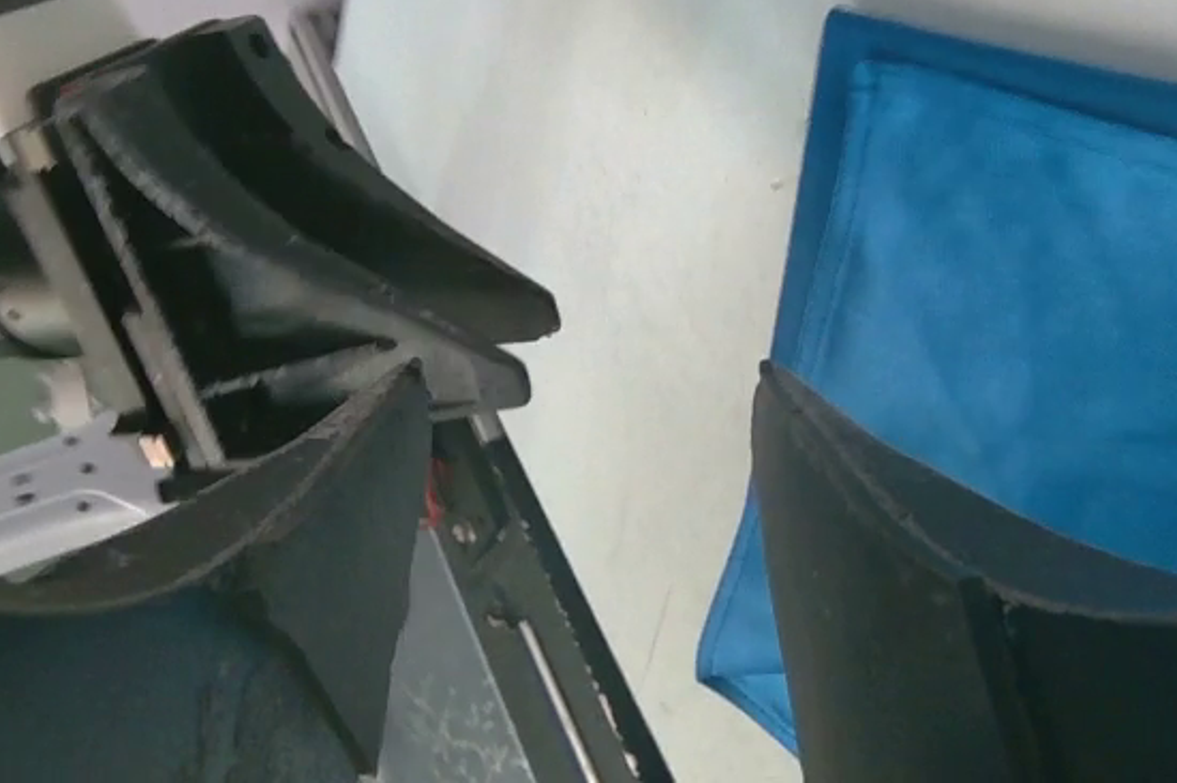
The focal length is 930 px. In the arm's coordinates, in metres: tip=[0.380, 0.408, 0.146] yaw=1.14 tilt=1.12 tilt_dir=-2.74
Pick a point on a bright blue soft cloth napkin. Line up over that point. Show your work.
Bright blue soft cloth napkin: at (1141, 292)
Going straight down, the gripper lands at: (1035, 273)
Offset right in the image ≈ 0.025 m
Offset up in the image ≈ 0.001 m
Image right, in the arm's axes = (cos(yaw), sin(yaw)) = (cos(1.14), sin(1.14)) = (0.418, 0.909)
Image up, in the arm's axes = (-sin(yaw), cos(yaw)) = (-0.909, 0.418)
Move = offset right · image right + offset up · image up = 0.025 · (0.418, 0.909) + 0.001 · (-0.909, 0.418) = (0.010, 0.023) m
New position = tip + move = (0.380, 0.408) + (0.010, 0.023) = (0.390, 0.431) m
Length of the move = √(0.010² + 0.023²) = 0.025 m
Already lined up (within 0.02 m)? 0.025 ≥ 0.02, so no
